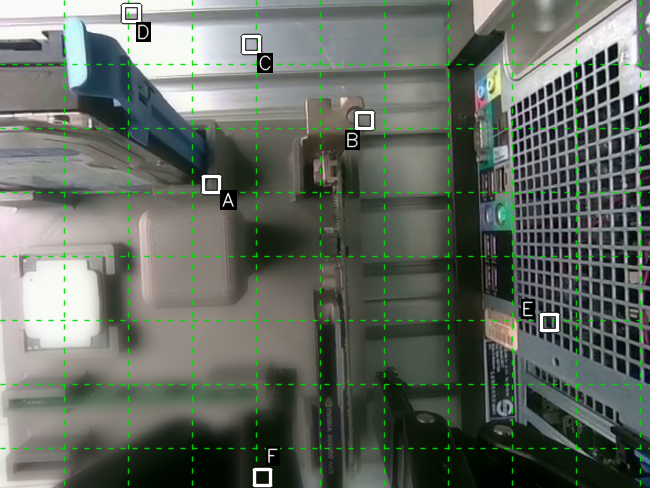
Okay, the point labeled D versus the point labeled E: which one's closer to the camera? point labeled E
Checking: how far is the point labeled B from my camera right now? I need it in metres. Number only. 0.271
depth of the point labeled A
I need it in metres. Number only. 0.223
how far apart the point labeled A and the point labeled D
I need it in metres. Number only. 0.133
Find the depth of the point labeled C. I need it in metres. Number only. 0.268
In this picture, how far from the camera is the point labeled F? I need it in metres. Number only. 0.078
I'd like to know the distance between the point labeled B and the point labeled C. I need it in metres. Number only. 0.084
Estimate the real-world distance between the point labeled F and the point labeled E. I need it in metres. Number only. 0.160
